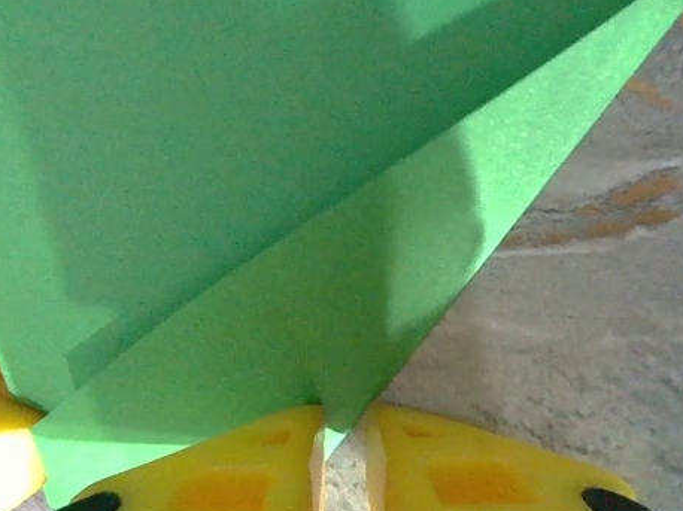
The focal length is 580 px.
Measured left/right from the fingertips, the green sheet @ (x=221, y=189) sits 1.8 centimeters left.
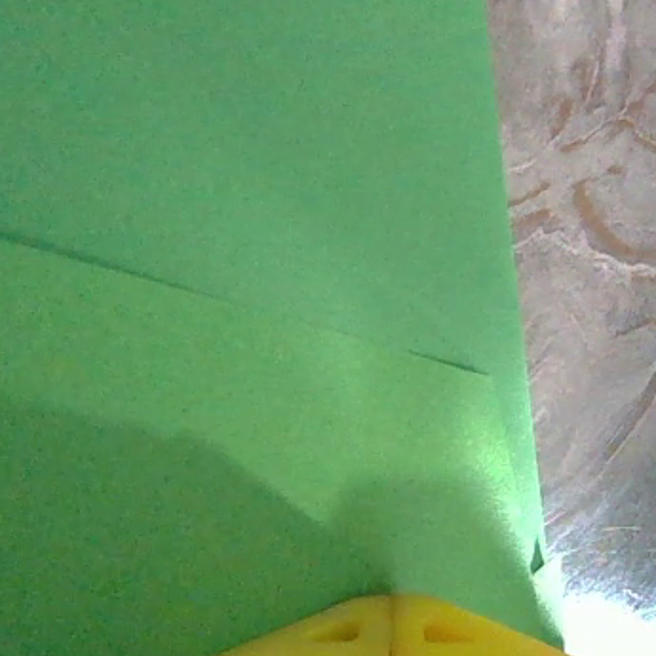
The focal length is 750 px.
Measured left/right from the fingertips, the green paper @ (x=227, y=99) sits 1.3 centimeters left.
